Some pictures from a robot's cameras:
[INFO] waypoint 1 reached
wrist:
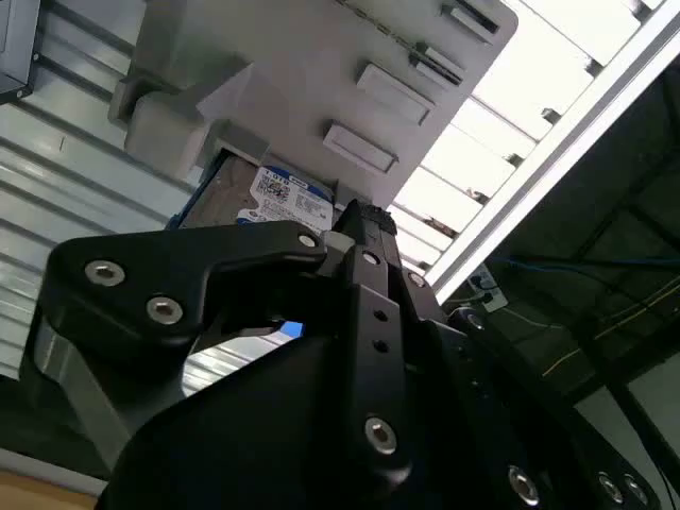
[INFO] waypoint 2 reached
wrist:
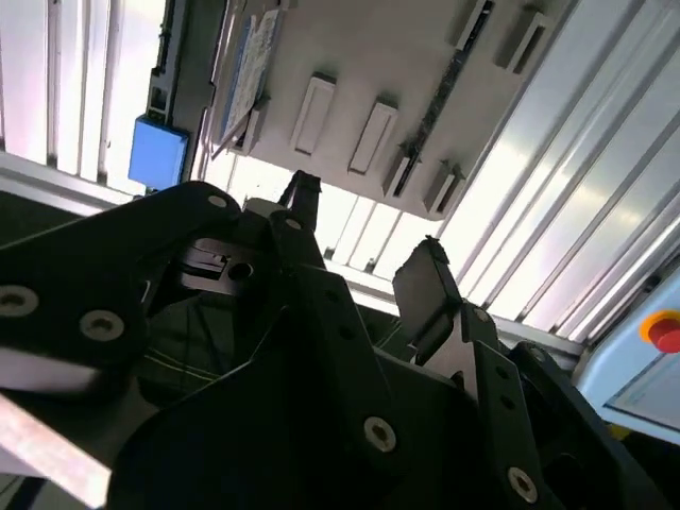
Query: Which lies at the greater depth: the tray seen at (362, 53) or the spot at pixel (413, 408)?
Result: The tray seen at (362, 53)
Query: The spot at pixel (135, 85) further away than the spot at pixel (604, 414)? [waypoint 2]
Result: No
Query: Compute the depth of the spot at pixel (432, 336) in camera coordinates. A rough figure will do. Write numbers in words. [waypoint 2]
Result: Twelve centimetres
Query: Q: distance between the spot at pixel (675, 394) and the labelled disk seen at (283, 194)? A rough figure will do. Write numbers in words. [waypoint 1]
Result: One hundred seventy-one centimetres
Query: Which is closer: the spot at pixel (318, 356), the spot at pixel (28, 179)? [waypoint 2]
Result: The spot at pixel (318, 356)
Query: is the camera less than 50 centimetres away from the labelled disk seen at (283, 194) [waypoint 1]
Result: Yes
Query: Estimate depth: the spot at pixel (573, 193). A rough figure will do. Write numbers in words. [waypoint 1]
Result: One hundred twenty-one centimetres
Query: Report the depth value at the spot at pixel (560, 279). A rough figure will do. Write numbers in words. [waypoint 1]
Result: One hundred thirty-eight centimetres
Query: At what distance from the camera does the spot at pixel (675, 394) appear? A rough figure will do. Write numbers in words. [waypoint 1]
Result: One hundred forty-one centimetres
